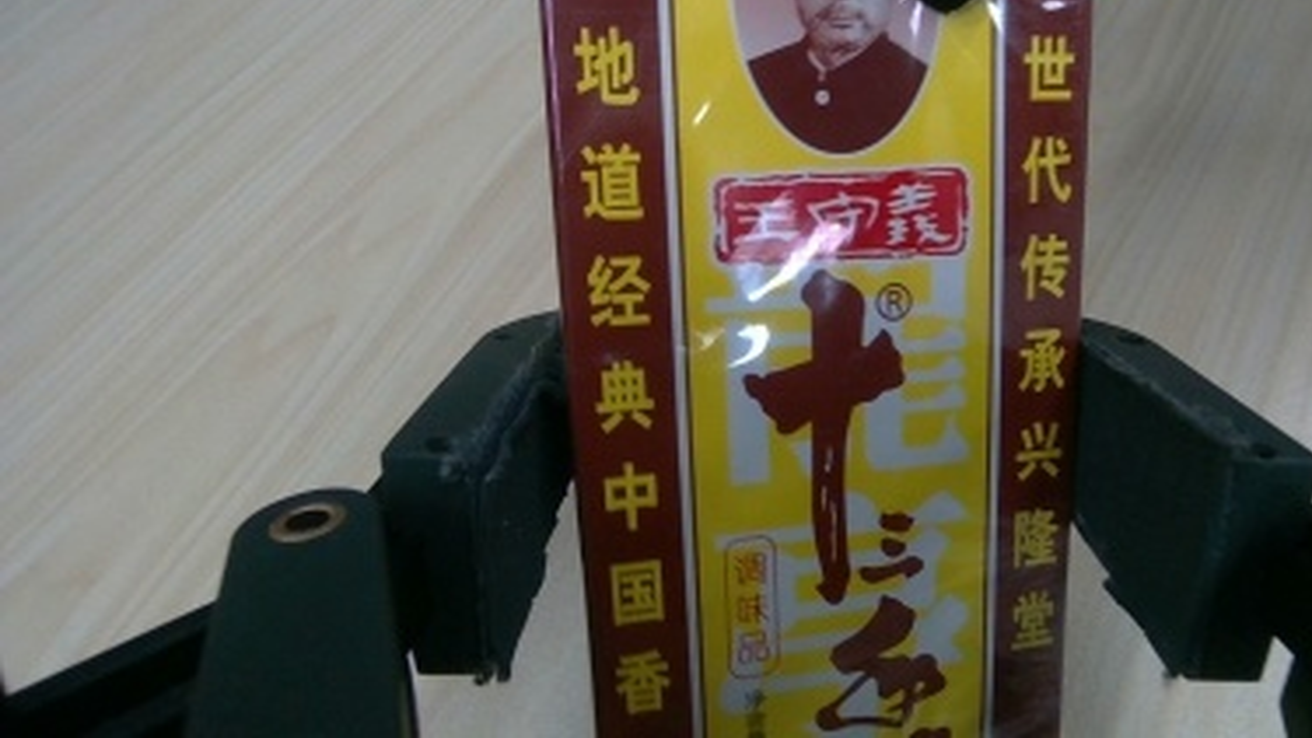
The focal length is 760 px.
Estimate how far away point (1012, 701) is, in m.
0.091
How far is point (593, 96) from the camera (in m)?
0.076
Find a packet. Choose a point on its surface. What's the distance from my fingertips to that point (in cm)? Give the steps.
Where the fingertips would meet: pixel (806, 369), depth ~ 11.4 cm
Packet: pixel (820, 138), depth ~ 7.8 cm
Forward = object depth - fingertip depth = 7.8 - 11.4 = -3.6 cm
Right of the fingertips ~ -0.2 cm
Down from the fingertips ~ -2.6 cm
Distance = sqrt(forward**2 + right**2 + down**2) = sqrt((-3.6)**2 + (-0.2)**2 + (-2.6)**2) = 4.4 cm
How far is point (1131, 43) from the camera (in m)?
0.211
